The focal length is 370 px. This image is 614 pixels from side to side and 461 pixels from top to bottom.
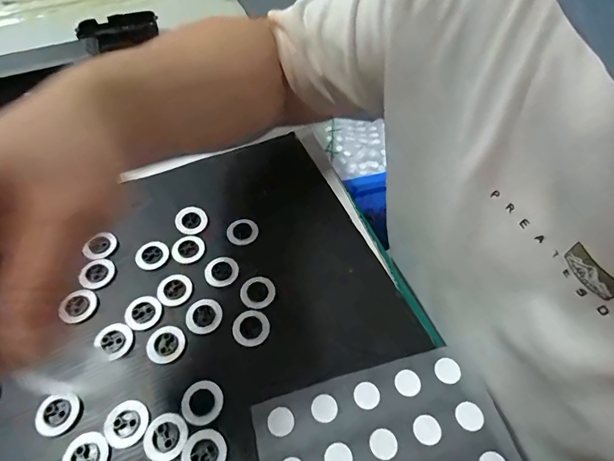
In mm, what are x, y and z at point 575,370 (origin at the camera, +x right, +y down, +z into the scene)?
(173, 90, 241)

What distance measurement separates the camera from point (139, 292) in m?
0.31

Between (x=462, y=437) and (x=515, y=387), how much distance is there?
3.10 inches

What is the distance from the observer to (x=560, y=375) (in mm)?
253

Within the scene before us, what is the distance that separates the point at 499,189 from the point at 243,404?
233mm

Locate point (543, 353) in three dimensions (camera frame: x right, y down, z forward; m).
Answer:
(0.166, 0.087, 0.262)

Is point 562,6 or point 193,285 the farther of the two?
point 193,285

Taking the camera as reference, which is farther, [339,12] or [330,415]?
[339,12]

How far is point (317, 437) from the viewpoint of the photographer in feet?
0.81

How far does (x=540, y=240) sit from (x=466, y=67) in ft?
0.41

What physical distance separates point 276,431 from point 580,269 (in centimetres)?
21.4

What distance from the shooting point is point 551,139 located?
0.702 ft

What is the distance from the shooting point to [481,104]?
9.58 inches

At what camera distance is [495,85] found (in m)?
0.23

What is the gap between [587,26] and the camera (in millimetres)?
184

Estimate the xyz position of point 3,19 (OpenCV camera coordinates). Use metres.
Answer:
(-0.491, -0.341, 0.598)

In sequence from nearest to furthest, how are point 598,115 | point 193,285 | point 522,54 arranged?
1. point 598,115
2. point 522,54
3. point 193,285

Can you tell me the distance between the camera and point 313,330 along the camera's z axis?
11.61 inches

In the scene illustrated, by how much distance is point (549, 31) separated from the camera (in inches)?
7.87

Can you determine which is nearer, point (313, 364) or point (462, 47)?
point (462, 47)

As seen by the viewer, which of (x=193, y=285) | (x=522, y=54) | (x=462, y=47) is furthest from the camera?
(x=193, y=285)

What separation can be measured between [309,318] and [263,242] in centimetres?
8.3

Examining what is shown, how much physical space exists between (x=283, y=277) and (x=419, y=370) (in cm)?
12.9
